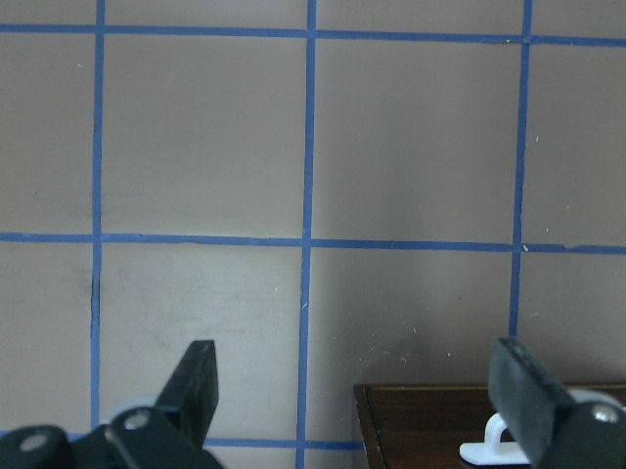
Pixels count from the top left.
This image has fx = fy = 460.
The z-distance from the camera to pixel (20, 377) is 52.2 centimetres.
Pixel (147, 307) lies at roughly 52.0 centimetres from the camera.
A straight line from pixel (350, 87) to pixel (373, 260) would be 19.7 centimetres long.
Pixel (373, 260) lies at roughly 51.9 centimetres from the camera.
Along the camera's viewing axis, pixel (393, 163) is 51.6 centimetres out.
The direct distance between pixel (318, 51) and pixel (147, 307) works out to 34.8 centimetres.
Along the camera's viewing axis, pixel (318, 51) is 51.3 centimetres out.
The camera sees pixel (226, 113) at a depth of 51.5 centimetres.
